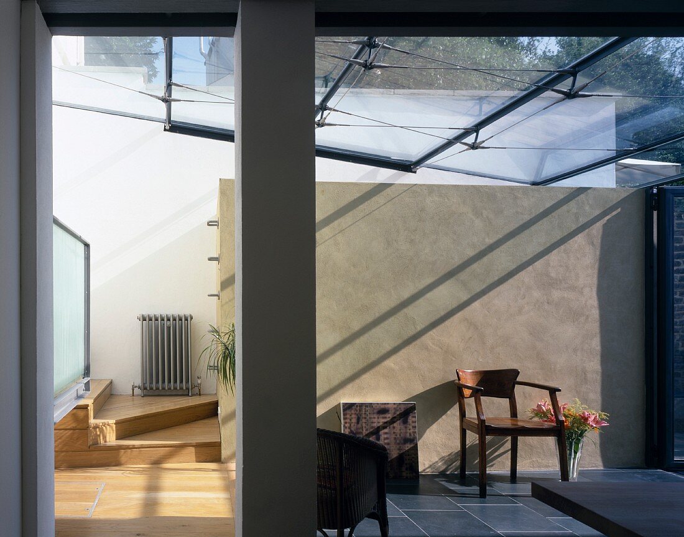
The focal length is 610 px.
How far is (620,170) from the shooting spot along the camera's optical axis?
225 inches

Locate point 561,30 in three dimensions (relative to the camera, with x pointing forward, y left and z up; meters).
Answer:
(2.20, -0.79, 0.86)

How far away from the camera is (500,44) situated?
11.1 ft

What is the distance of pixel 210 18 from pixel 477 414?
12.3ft

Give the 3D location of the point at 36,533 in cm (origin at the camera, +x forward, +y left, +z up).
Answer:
(196, 98, -85)

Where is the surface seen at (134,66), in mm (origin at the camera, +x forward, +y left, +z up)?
(4730, 1614, 1568)

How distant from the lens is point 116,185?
23.7 feet

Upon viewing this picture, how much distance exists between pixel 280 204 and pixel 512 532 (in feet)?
9.86

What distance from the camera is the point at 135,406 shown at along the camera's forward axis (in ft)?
20.1

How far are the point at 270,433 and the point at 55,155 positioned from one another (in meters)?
6.51

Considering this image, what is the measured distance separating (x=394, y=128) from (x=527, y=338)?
226 centimetres

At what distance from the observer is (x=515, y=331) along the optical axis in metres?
5.59

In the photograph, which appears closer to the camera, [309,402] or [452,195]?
[309,402]

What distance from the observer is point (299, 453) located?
1.94 metres

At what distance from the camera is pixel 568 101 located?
13.9 ft

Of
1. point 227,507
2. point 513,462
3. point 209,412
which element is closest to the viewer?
point 227,507

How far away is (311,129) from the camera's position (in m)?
1.99

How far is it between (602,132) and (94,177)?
18.1ft

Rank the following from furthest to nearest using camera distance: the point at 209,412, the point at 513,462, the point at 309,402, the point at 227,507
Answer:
the point at 209,412, the point at 513,462, the point at 227,507, the point at 309,402

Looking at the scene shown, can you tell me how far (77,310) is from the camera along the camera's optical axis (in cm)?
369

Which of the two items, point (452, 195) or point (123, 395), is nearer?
point (452, 195)

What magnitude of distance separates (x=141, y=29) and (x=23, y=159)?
23.7 inches

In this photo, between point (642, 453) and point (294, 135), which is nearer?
point (294, 135)
